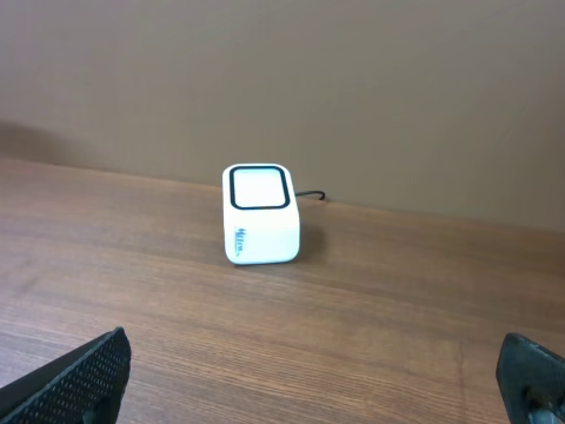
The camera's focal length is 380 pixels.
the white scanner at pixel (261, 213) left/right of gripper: Left.
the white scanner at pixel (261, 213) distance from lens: 0.448 m.
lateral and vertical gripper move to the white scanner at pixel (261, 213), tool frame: 0.064 m to the left / 0.118 m down.
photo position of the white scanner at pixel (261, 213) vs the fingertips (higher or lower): Higher.
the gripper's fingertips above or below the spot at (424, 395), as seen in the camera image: Above.
